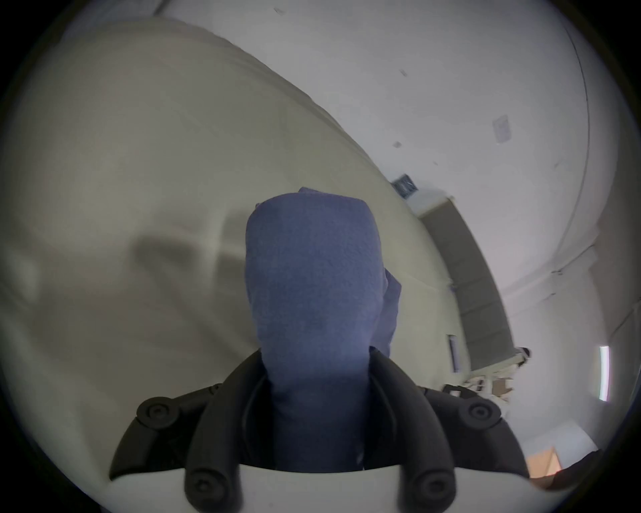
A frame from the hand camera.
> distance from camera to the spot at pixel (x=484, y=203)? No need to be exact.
1.25 metres
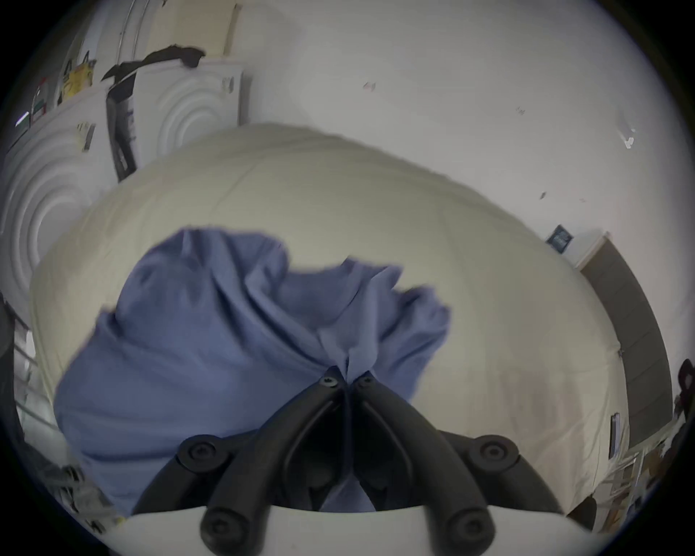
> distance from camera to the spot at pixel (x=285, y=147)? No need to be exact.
0.52 metres
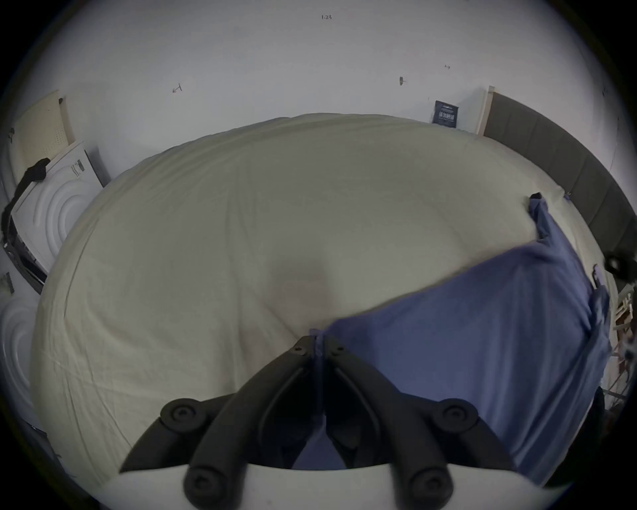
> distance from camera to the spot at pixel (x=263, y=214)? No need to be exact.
0.20 metres
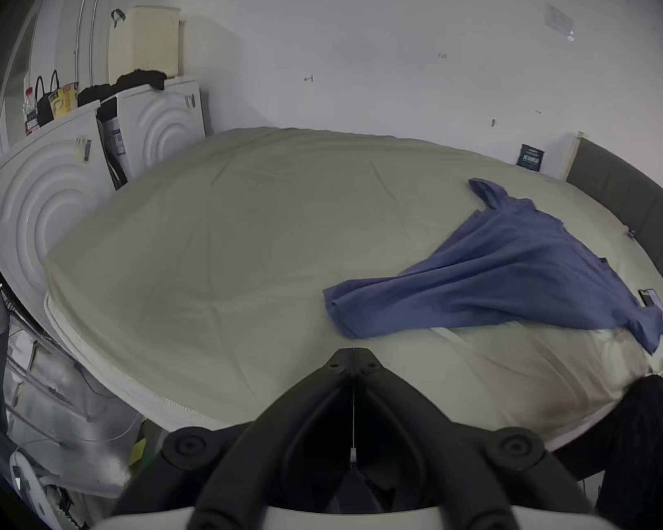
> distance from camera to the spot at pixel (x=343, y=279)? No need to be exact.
0.31 metres
